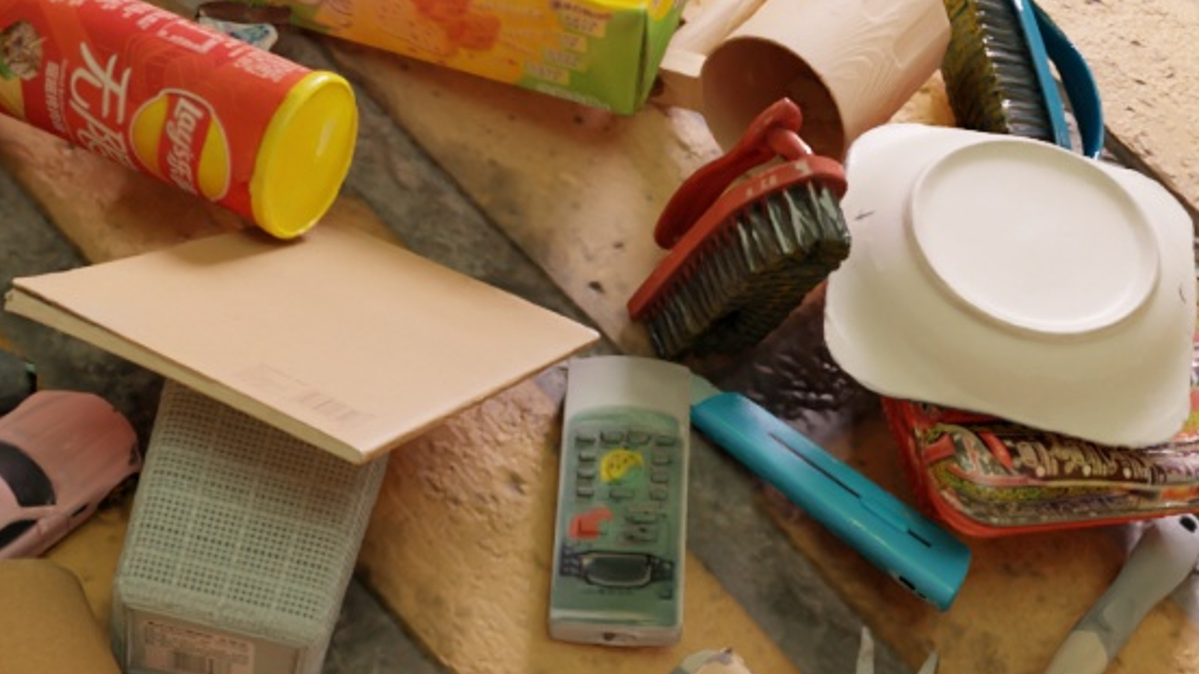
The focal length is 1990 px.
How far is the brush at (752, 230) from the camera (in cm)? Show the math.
Edge pixels: (650, 346), (842, 165)
Real size across the view ~ 11.3 cm
Size in pixels = sqrt((842 - 650)**2 + (346 - 165)**2) = 264 px
Distance = focal length * real size / size in pixels = 1990 * 11.3 / 264 = 85.2 cm
